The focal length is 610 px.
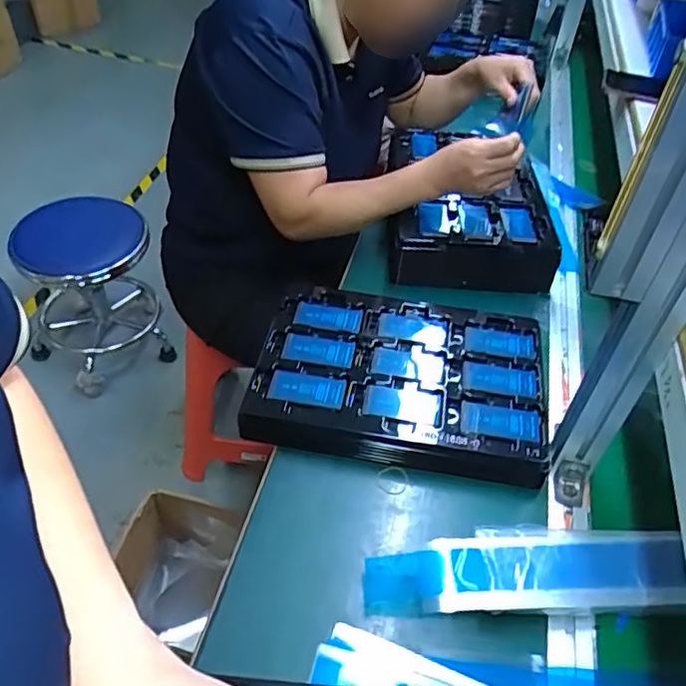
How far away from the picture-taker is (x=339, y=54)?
0.871 m

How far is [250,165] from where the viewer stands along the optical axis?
86.2 centimetres

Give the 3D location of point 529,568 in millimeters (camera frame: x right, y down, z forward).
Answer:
(168, 203, 545)

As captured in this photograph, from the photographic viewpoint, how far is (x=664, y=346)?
0.508 metres

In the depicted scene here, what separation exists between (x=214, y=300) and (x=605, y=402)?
0.695m

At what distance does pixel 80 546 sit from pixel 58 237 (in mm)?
1280

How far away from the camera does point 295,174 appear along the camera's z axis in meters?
0.849

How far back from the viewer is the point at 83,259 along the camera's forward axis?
141.4 centimetres

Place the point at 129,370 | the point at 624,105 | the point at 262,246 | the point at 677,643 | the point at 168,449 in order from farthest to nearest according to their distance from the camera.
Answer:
the point at 129,370, the point at 168,449, the point at 262,246, the point at 624,105, the point at 677,643

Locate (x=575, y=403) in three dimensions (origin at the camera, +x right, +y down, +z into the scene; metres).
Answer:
(0.234, 0.061, 0.611)

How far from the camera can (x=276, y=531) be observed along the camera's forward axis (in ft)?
1.968

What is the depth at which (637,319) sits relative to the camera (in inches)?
19.84

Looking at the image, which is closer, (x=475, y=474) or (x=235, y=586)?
(x=235, y=586)

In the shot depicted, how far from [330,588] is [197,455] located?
85.6 centimetres

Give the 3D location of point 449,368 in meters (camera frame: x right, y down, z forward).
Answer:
(0.125, 0.030, 0.715)

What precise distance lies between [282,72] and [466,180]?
0.932ft

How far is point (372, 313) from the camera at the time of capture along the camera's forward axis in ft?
2.516

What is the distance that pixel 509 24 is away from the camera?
1325 millimetres

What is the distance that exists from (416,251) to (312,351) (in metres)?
0.218

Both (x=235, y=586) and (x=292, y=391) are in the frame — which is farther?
(x=292, y=391)

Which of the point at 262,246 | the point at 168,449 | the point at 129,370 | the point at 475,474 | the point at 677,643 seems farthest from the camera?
the point at 129,370

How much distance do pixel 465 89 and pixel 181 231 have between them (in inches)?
21.80

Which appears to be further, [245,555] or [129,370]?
[129,370]
